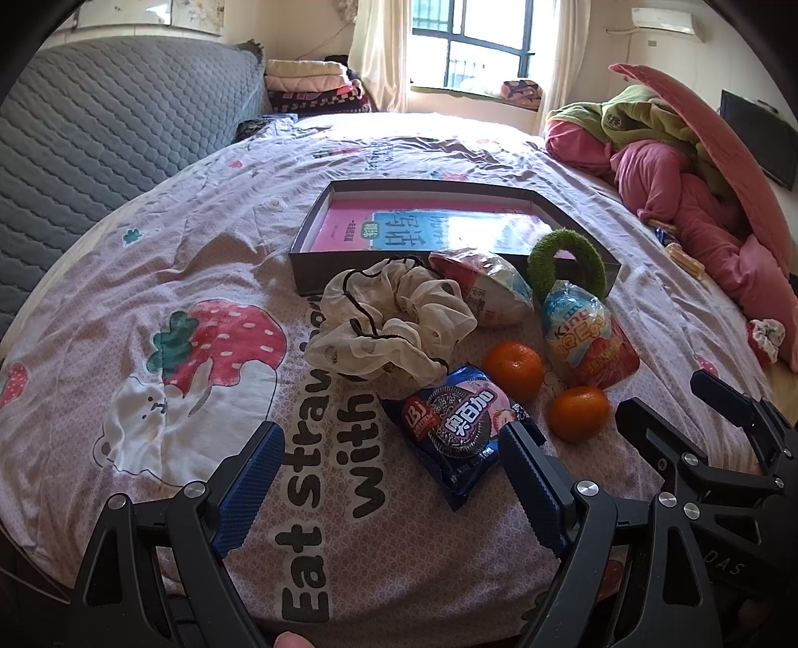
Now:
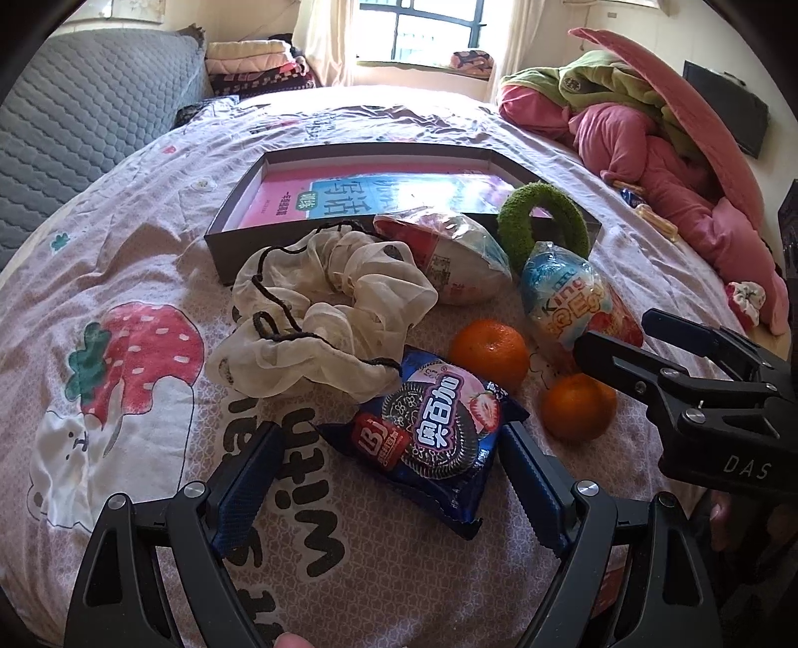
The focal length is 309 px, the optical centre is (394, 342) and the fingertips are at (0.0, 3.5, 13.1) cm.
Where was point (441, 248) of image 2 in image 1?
[479, 282]
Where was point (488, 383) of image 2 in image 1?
[513, 403]
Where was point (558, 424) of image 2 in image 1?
[560, 425]
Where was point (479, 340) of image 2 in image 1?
[506, 358]
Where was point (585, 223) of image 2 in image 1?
[604, 264]
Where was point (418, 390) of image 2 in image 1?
[461, 394]
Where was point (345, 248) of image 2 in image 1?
[409, 278]
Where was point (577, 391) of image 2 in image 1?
[578, 400]
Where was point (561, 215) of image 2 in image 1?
[582, 257]
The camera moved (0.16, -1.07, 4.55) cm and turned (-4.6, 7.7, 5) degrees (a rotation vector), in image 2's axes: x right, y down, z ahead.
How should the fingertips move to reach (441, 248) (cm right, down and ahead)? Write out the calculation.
Match in image 1: (479, 282)
Lens distortion: too large to triangulate
Depth by eye ≈ 14.3 cm
Right of the camera ≈ 2.3 cm
Down from the camera ≈ -4.5 cm
Offset = (right, down, depth) − fingertips = (2.3, -4.5, 14.3) − (0.0, 3.5, 13.1) = (2.3, -8.0, 1.2) cm
Would the fingertips close on that exact spot? no
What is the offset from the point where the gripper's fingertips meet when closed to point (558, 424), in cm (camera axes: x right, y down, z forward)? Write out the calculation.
Match in image 1: (560, 425)
Lens distortion: too large to triangulate
Depth by eye ≈ 12.0 cm
Right of the camera ≈ 7.3 cm
Down from the camera ≈ 3.7 cm
Offset = (right, down, depth) − fingertips = (7.3, 3.7, 12.0) − (0.0, 3.5, 13.1) = (7.3, 0.2, -1.1) cm
Would the fingertips close on that exact spot? no
